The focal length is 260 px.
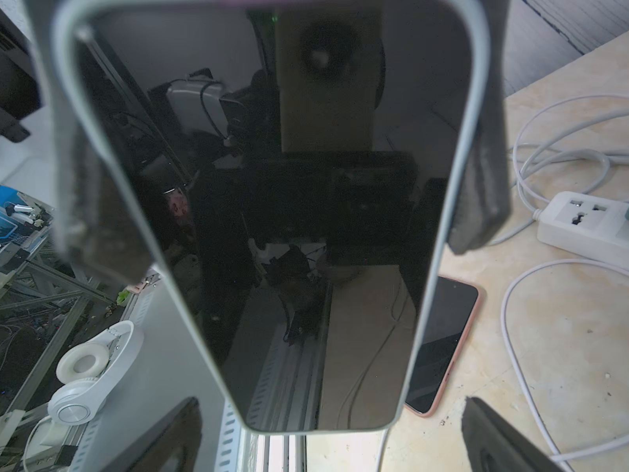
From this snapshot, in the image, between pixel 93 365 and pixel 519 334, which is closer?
pixel 519 334

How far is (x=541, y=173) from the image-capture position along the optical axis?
1.093 feet

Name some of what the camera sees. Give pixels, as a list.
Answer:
- limp cable (382,452)

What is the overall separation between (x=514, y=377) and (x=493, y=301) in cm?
7.4

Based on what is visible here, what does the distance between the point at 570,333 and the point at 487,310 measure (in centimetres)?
7.0

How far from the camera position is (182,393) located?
455 millimetres

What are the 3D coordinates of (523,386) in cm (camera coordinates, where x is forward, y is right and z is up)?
(22.1, 19.1, -12.8)

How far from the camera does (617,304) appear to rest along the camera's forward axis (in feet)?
0.718

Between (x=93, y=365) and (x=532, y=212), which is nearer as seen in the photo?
(x=532, y=212)

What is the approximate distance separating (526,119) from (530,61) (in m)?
0.139

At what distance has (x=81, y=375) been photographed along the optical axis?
0.597 meters

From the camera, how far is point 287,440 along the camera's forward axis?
1.024ft

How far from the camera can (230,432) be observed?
0.362 m

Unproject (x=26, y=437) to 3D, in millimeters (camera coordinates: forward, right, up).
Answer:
(626, -646, -424)

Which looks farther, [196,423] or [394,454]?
[394,454]

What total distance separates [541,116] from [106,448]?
2.901 feet

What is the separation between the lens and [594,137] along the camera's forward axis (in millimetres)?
321

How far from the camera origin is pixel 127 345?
1.873 feet
